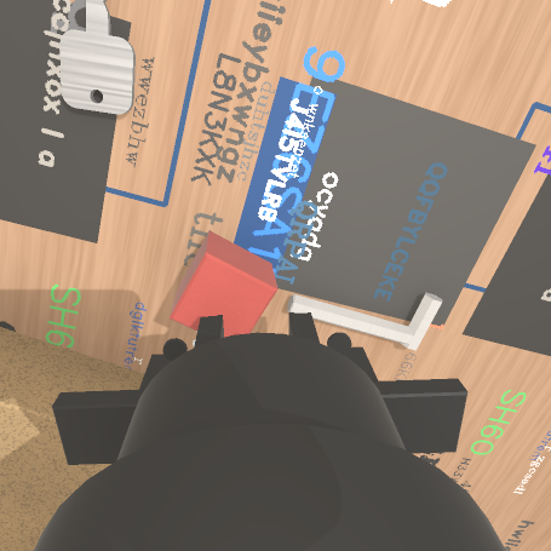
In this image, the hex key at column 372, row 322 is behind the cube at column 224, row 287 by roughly 3 centimeters.
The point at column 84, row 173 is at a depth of 15 centimeters.
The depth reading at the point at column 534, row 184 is 17 centimeters.
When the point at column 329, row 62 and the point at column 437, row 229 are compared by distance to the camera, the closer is the point at column 329, row 62.
